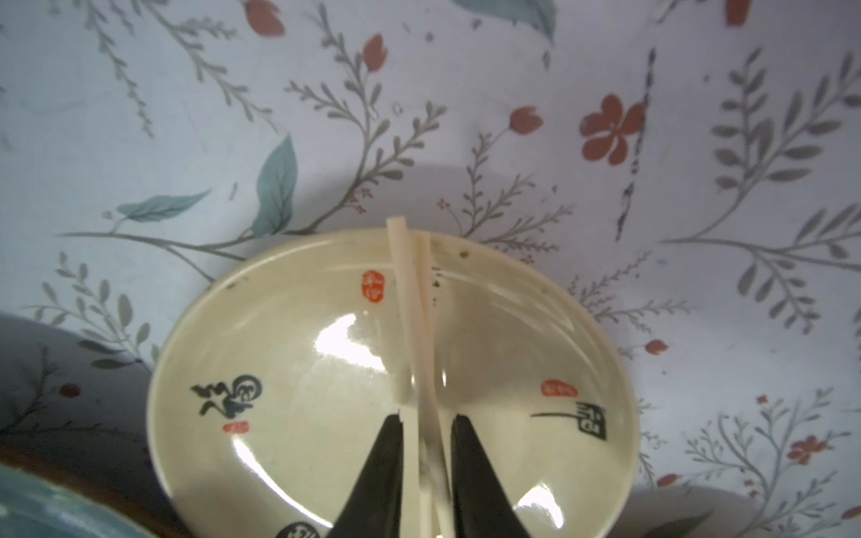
To line the hand up with the cream plate at <279, 327>, how far left or right, and how far up or down? Report lengths in mm.
left: 46, up: 31
how far ahead along the gripper direction is the cream plate at <279, 327>
Report lengths in mm. Just the number.
11
